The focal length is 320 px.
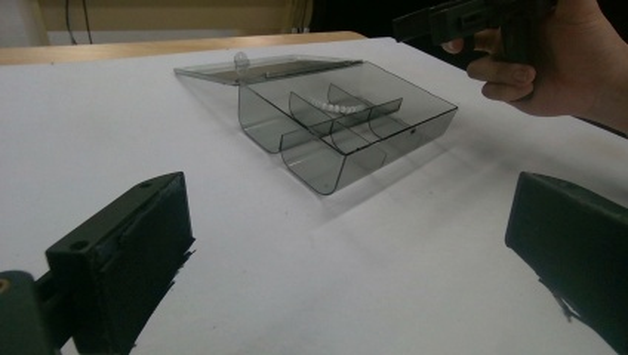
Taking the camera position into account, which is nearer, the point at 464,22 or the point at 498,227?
the point at 464,22

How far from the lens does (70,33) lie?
4.070 feet

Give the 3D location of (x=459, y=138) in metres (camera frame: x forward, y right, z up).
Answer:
(0.376, 0.171, 0.046)

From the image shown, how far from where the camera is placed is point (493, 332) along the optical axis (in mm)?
186

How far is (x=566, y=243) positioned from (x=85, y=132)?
298mm

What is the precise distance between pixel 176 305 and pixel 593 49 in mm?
356

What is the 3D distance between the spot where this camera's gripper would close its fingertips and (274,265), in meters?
0.099

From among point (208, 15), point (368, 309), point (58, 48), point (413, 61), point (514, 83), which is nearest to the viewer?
point (368, 309)

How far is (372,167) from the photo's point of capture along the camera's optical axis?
26.5 cm

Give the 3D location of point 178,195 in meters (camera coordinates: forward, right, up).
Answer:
(0.080, -0.034, -0.005)

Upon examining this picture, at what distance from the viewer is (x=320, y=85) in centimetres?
34.5

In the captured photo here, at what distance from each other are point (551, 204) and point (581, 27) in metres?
0.280

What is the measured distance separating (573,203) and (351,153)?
158 millimetres

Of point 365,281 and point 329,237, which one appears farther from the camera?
point 329,237

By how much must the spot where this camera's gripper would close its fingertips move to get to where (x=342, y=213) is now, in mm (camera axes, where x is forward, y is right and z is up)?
(125, 11, -25)

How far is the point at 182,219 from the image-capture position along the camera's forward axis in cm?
8.2

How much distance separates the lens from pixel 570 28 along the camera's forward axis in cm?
26.0

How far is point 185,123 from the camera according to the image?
287mm

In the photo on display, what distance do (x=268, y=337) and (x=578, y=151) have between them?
1.504 ft

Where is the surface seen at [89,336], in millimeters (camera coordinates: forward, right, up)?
(57, -40, -28)

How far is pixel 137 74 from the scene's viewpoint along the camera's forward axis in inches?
13.35

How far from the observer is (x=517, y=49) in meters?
0.281

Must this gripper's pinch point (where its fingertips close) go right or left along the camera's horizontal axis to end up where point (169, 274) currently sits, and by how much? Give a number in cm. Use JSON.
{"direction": "left", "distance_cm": 4.4}

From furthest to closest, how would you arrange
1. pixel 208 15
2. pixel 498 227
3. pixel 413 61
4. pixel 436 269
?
pixel 208 15 → pixel 413 61 → pixel 498 227 → pixel 436 269

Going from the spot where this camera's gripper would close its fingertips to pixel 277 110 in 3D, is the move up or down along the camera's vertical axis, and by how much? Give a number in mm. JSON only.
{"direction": "up", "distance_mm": 53}

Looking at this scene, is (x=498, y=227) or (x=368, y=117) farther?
(x=368, y=117)

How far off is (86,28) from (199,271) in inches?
59.76
